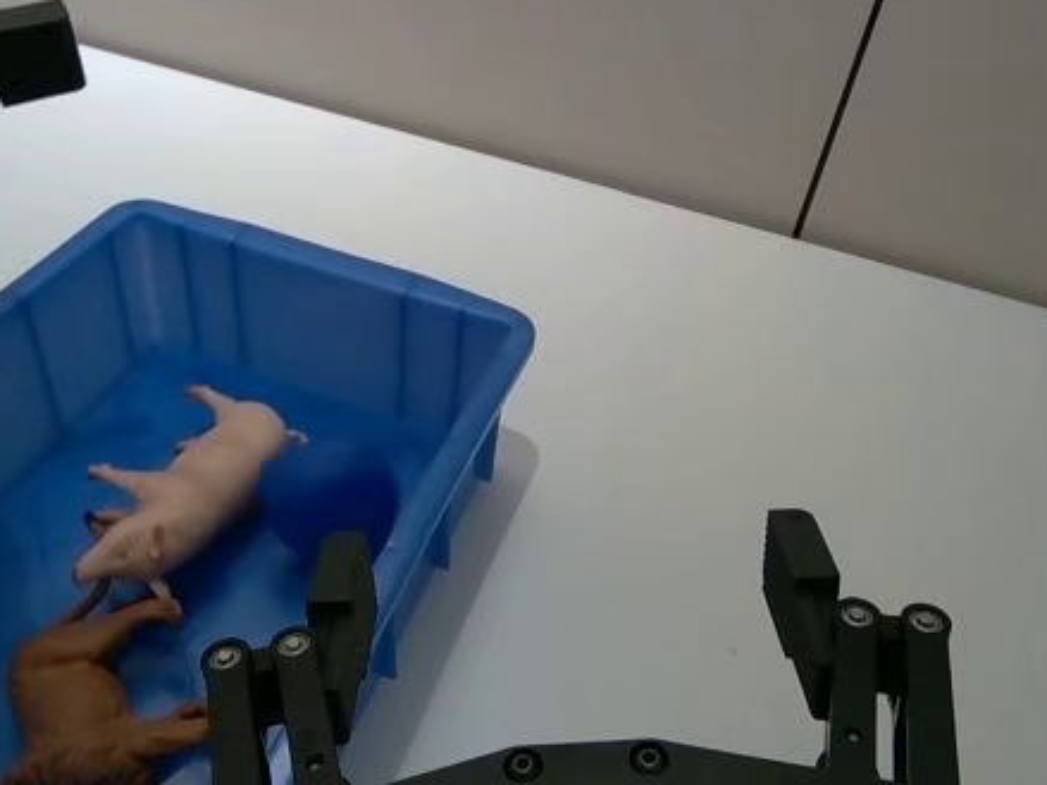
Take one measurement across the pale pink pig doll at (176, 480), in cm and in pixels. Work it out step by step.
Actual size ≈ 8.6 cm
Edges: (87, 580), (248, 400)
Apparent size = √((248 - 87)² + (580 - 400)²) = 241 px
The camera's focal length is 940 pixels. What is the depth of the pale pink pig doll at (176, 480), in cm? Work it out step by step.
Distance from the camera = focal length × actual size / apparent size = 940 × 8.6 / 241 = 33.5 cm
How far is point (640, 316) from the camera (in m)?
0.488
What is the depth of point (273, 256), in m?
0.369
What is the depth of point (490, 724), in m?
0.307
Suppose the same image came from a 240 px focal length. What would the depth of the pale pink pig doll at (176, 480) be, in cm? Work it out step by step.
Distance from the camera = focal length × actual size / apparent size = 240 × 8.6 / 241 = 8.6 cm
